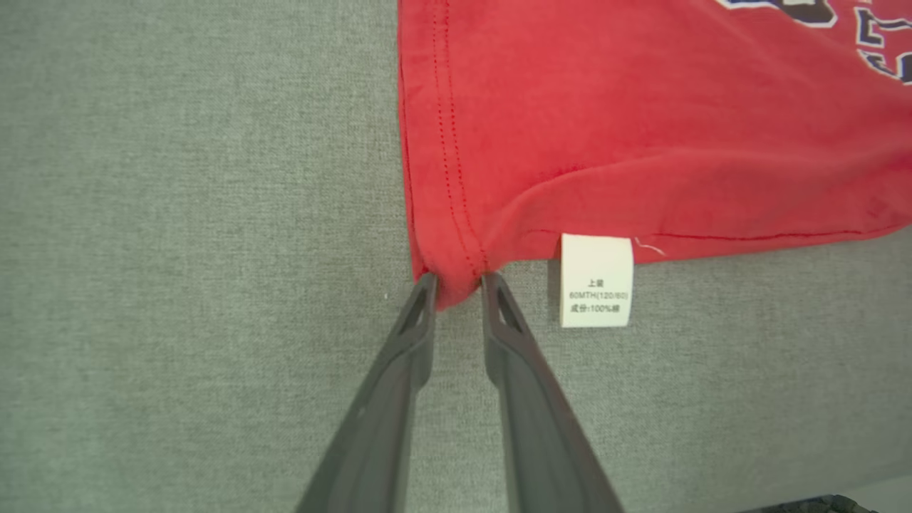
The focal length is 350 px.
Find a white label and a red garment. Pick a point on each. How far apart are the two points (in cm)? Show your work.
White label: pixel (596, 257), depth: about 11.8 cm
Red garment: pixel (688, 125), depth: about 13.5 cm
Offset in the image plane: about 6.8 cm
Depth offset = 13.5 - 11.8 = 1.7 cm
Distance = sqrt(offset in the image plane^2 + depth offset^2) = sqrt(6.8^2 + 1.7^2) = 7.0 cm
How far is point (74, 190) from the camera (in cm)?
11.4
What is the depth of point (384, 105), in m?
0.127
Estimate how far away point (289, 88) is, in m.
0.125
